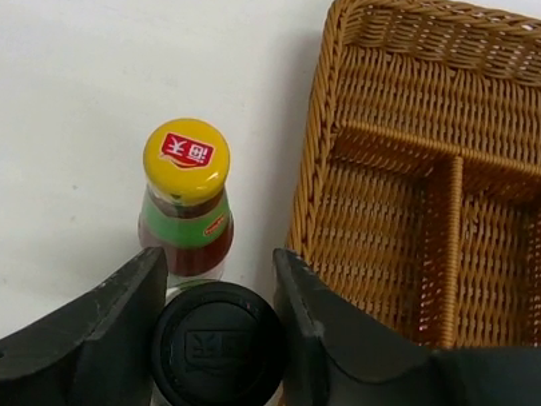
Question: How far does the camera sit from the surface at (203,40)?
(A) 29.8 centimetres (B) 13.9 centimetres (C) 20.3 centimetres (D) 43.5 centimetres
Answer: D

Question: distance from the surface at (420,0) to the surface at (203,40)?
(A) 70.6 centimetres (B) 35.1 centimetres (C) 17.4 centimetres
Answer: C

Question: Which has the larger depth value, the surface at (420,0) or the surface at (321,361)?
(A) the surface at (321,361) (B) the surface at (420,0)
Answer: B

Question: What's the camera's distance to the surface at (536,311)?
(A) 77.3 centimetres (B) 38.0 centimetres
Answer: B

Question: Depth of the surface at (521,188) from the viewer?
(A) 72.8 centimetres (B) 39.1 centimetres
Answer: B

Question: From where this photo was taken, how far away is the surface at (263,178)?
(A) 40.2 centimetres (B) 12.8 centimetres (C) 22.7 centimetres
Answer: A

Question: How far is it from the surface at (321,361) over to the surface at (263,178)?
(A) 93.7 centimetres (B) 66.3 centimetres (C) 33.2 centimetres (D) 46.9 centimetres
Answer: C

